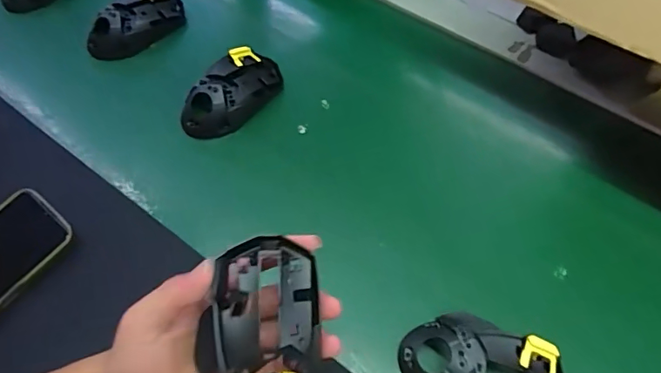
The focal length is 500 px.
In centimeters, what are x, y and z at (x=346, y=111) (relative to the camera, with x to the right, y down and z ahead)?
(1.6, -7.8, 51.3)

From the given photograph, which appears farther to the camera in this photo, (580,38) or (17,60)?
(17,60)

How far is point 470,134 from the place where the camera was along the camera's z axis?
49.5cm

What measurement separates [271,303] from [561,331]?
244 mm

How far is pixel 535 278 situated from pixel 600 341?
65mm

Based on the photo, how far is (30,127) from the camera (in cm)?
49.0

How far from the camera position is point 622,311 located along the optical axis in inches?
16.11

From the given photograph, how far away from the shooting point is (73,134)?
1.991 ft

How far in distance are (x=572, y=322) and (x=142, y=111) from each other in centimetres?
49.5

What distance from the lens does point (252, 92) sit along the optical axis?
1.630 ft

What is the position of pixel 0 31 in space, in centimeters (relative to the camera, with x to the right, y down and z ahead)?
(-41.4, -19.4, 60.0)

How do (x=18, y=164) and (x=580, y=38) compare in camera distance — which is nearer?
(x=18, y=164)

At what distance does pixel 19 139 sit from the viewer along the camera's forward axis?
0.482m

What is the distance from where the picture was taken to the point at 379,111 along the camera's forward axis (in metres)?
0.516

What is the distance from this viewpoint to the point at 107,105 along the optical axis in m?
0.598

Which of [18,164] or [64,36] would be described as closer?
[18,164]

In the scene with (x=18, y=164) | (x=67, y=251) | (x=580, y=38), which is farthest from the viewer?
(x=580, y=38)

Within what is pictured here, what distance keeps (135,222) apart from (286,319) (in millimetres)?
224

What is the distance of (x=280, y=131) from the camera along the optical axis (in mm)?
499

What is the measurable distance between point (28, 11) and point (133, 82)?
0.157 m

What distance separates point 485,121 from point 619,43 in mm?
153

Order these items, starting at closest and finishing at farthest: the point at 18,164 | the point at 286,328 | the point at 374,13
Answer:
the point at 286,328
the point at 18,164
the point at 374,13

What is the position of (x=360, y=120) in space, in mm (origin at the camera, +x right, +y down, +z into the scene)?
(30, -68, 512)
